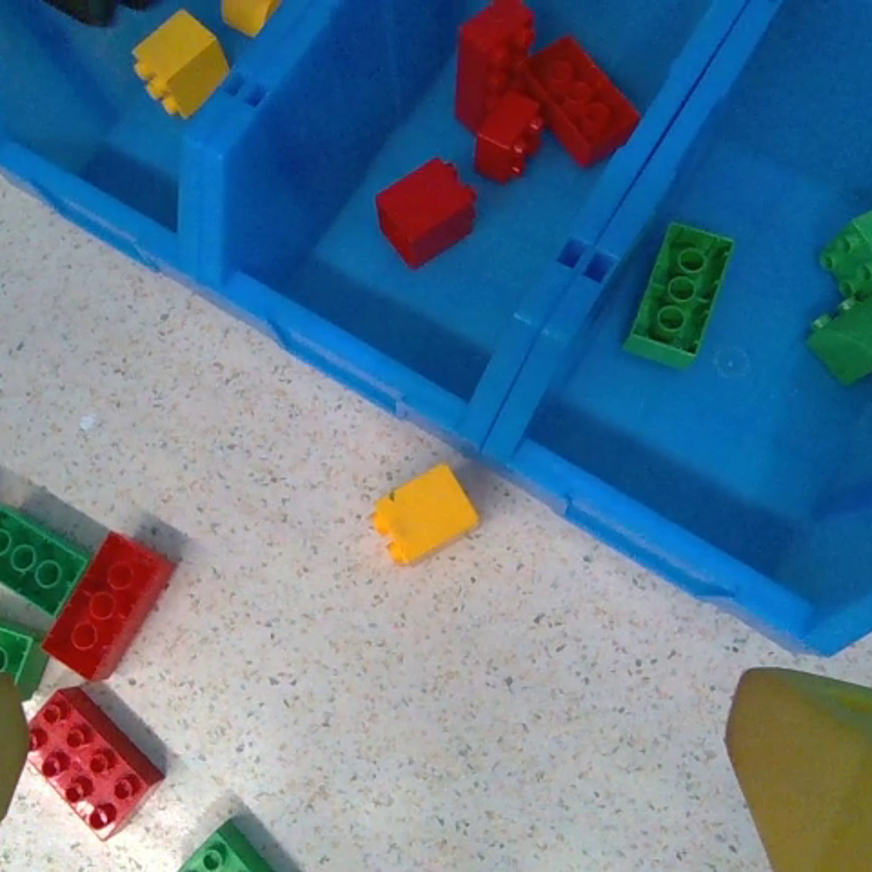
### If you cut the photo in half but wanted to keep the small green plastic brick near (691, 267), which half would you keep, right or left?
Right.

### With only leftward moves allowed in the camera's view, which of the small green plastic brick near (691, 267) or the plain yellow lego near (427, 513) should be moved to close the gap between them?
The small green plastic brick.

